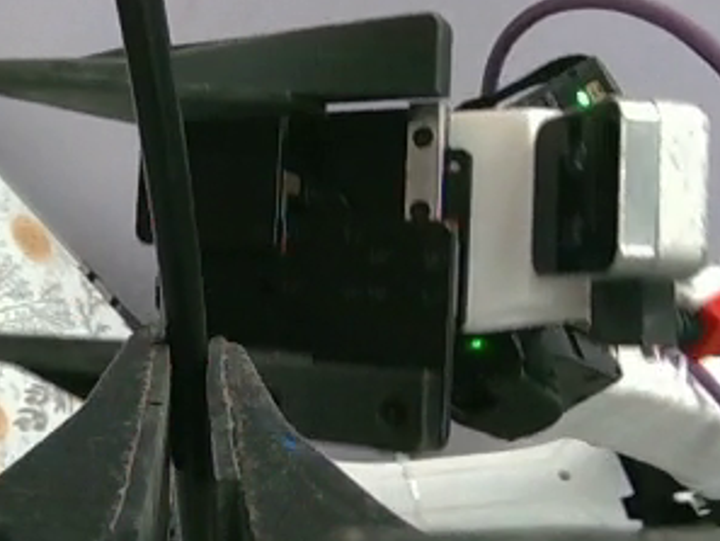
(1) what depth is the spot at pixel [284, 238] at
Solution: 26.6 centimeters.
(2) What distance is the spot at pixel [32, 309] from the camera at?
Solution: 65.7 centimeters.
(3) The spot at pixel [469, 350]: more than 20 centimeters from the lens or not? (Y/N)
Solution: Y.
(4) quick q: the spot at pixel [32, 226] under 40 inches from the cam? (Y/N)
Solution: Y.
